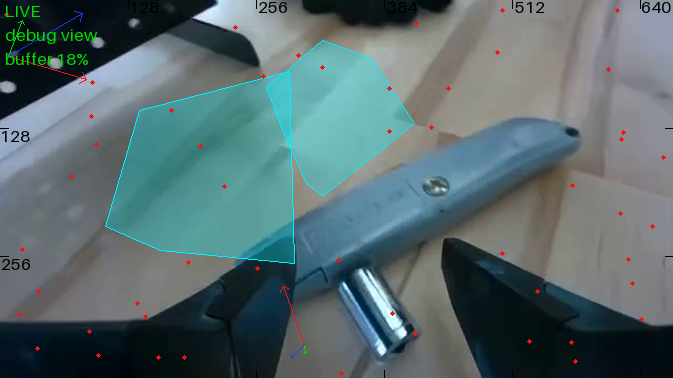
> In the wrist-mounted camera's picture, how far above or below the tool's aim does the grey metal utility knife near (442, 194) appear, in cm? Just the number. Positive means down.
-1.1
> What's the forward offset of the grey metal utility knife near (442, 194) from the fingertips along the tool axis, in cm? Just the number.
2.2
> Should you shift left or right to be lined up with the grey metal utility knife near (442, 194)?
right
